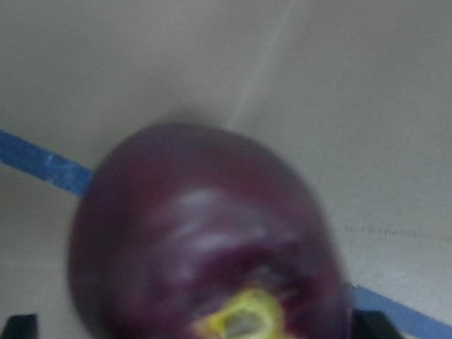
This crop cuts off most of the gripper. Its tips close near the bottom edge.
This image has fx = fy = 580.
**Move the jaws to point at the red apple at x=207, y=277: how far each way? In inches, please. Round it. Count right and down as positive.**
0, -1

